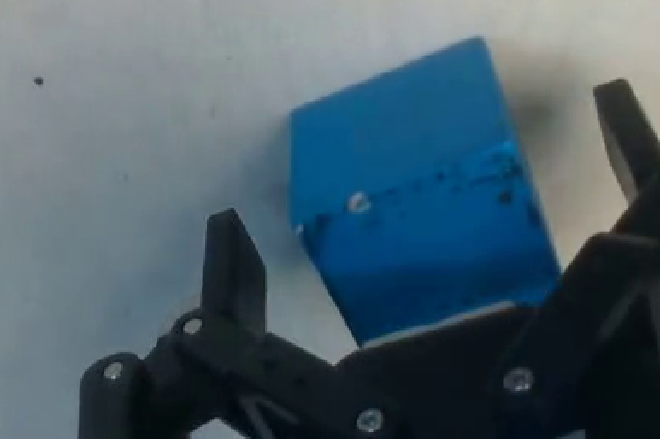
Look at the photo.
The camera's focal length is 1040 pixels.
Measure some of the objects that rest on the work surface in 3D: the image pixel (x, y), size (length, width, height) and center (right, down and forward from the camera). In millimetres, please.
1. blue cube: [414, 200], [51, 41, 50], [20, -7, 251] mm

